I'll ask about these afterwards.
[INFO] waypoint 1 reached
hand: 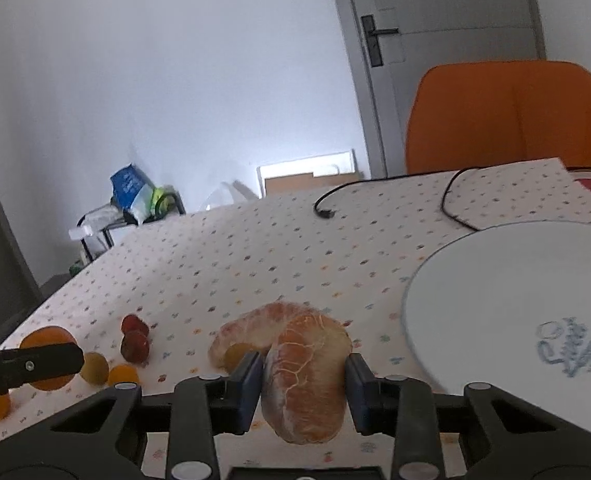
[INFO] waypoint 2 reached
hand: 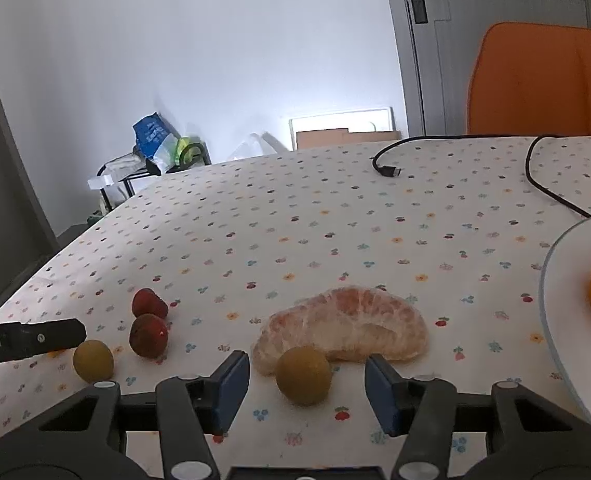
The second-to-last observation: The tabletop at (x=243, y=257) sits 41.4cm from the camera.
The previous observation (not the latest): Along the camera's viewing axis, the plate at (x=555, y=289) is 22.6cm out.
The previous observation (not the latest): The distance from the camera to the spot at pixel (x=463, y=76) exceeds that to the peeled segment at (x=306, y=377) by 53.5cm.
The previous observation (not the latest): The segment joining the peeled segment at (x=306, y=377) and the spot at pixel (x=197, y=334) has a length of 21.0cm.
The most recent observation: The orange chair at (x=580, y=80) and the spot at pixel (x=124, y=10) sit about 199.8cm from each other.
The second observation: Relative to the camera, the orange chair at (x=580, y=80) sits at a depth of 49.7cm.
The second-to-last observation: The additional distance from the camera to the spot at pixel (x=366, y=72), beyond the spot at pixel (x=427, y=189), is 105.3cm.
